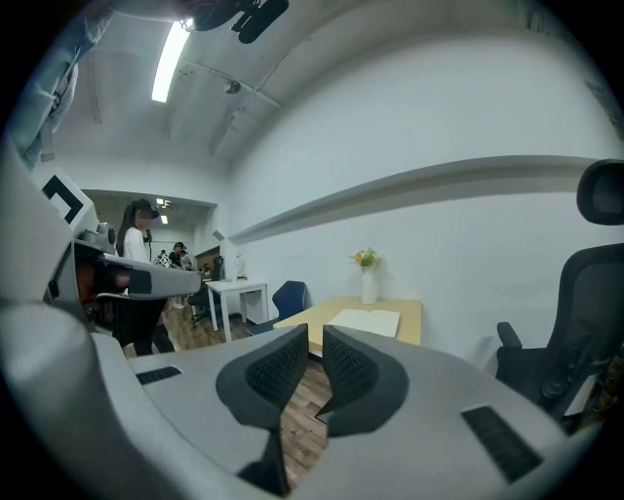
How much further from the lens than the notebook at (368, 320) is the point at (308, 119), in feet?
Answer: 1.9 feet.
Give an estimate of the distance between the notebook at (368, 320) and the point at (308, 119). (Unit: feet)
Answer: 5.7 feet.
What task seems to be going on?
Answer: Possibly approaching a table with the gripper
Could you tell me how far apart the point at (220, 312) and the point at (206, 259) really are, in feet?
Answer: 7.7 feet.
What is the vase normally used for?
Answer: It is used to hold and display flowers.
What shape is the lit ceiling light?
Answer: Long, narrow strip
